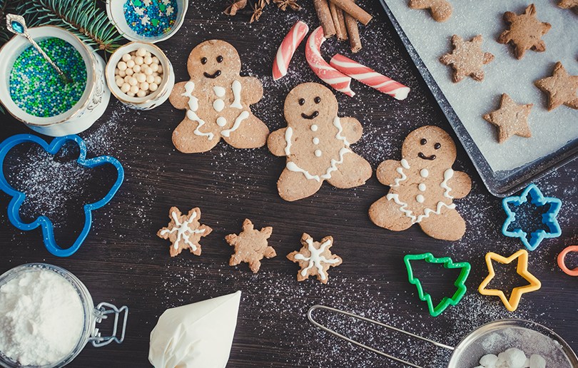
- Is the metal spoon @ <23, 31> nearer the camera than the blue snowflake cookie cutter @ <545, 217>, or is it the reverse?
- the metal spoon
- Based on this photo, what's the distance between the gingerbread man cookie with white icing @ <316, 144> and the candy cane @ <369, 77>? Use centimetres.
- 7.2 centimetres
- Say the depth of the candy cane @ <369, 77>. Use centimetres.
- 35.4 centimetres
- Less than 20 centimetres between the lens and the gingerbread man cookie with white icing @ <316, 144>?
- no
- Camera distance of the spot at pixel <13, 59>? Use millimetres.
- 324 millimetres
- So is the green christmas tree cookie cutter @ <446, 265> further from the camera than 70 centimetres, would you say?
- no
